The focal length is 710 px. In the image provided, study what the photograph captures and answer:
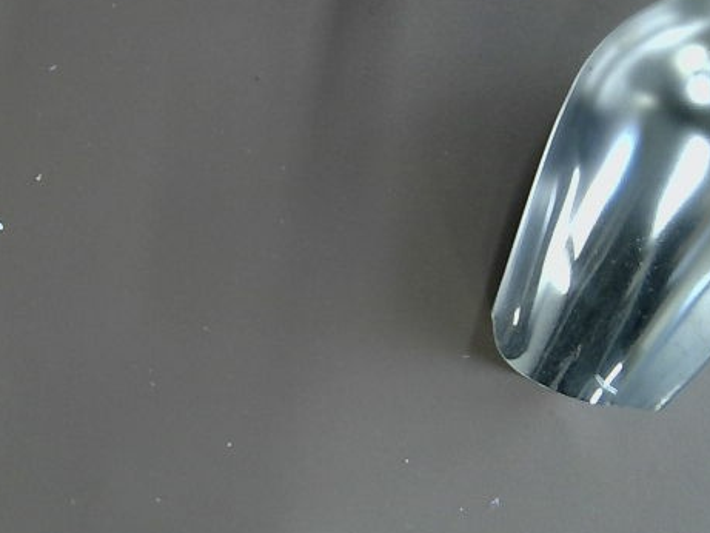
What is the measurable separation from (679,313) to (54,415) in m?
0.226

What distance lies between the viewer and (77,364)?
262 millimetres

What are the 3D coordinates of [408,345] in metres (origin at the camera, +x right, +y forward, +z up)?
(0.020, 0.271, -0.030)

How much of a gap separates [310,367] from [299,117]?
95 mm

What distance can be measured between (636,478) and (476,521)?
62 mm

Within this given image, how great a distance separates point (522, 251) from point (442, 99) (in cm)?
6.8

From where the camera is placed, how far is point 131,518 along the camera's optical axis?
0.262 meters

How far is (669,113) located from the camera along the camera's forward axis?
0.824ft

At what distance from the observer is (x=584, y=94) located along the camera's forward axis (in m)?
0.239

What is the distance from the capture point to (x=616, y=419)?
276mm

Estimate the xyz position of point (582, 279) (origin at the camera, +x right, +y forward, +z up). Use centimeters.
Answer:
(8.0, 25.7, -0.4)

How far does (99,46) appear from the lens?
266 millimetres

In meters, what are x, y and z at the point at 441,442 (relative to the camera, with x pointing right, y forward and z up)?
(0.032, 0.271, -0.066)

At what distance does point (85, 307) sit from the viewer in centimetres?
26.3

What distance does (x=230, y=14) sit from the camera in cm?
27.0

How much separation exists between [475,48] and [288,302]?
0.121 metres

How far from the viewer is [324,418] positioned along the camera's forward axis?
0.880ft

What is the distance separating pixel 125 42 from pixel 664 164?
0.662 feet
